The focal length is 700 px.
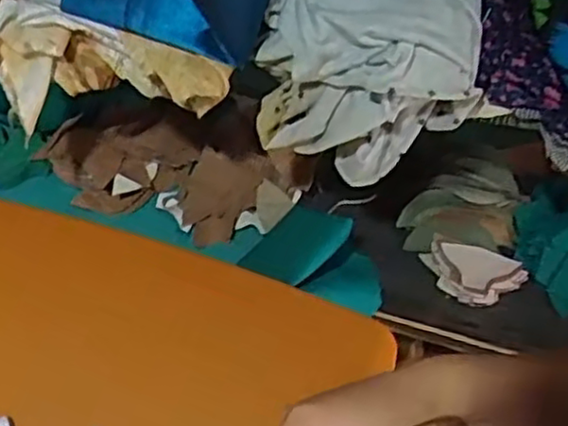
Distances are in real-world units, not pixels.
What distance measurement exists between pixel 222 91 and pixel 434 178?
0.32 metres

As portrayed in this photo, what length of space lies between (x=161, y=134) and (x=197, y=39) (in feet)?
0.96

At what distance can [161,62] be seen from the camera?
617 mm

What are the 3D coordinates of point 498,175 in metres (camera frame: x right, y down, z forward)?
(0.252, -0.044, 0.838)

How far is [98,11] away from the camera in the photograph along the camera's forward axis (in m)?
0.61

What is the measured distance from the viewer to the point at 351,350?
25.05 inches

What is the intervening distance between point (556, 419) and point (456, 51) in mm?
318

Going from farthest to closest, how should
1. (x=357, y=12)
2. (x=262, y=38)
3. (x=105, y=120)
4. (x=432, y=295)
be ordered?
(x=105, y=120) > (x=432, y=295) > (x=262, y=38) > (x=357, y=12)

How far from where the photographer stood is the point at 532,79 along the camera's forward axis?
0.60 metres

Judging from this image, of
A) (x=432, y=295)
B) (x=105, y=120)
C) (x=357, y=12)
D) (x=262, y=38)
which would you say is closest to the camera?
(x=357, y=12)

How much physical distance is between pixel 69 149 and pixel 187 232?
17.5 centimetres

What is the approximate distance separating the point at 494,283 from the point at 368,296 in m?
0.14

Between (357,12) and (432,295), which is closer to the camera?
(357,12)

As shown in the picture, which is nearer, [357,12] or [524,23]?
[357,12]

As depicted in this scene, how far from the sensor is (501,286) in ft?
2.57

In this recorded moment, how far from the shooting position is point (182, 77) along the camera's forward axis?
619 millimetres

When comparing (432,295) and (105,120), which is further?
(105,120)

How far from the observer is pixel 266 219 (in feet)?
2.71

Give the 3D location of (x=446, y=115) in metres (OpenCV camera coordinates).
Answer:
(0.143, -0.086, 0.626)

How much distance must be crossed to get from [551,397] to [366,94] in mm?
316

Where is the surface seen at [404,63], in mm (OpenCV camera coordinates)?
(97, -120, 569)

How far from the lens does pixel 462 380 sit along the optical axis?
0.34 meters

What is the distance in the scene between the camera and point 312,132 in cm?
64.2
